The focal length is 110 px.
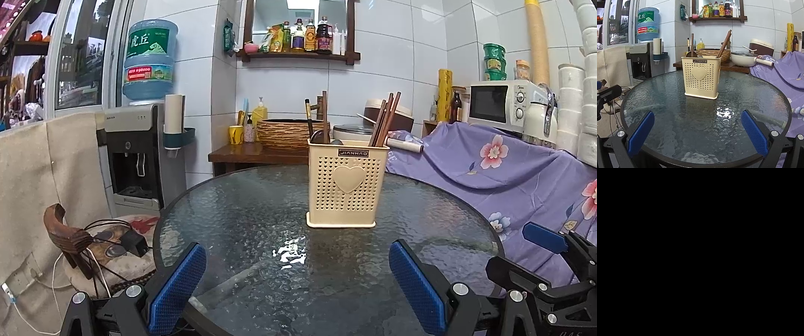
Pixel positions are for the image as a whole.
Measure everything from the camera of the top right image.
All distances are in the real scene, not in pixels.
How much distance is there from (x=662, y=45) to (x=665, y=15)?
374 millimetres

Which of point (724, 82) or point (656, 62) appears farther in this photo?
point (656, 62)

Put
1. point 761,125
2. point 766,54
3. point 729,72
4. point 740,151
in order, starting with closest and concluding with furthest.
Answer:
point 761,125 < point 740,151 < point 729,72 < point 766,54

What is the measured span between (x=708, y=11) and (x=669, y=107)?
4.273 feet

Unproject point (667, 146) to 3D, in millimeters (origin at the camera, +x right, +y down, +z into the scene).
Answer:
(-71, 140, 205)

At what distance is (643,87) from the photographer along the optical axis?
0.510 metres

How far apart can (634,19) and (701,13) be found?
2.881ft

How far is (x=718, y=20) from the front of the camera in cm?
124.5

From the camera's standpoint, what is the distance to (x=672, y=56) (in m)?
1.196

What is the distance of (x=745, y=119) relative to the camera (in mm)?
103

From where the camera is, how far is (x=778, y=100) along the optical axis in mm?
382

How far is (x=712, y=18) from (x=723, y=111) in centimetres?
124.1

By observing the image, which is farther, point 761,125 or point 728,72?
point 728,72

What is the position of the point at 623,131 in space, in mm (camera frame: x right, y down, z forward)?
(-60, 39, 64)

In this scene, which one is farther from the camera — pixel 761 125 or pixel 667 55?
pixel 667 55

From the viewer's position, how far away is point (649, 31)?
0.956m

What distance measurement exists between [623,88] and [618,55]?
19.35 inches

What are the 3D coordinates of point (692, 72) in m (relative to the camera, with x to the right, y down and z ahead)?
(-0.028, -0.041, 0.397)

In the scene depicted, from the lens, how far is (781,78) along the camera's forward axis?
2.259ft

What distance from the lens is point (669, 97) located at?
0.423 metres

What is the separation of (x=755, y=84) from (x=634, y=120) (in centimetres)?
60.9

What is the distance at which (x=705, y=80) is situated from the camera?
39.5 cm

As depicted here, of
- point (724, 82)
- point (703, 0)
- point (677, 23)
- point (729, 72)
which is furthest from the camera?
point (703, 0)
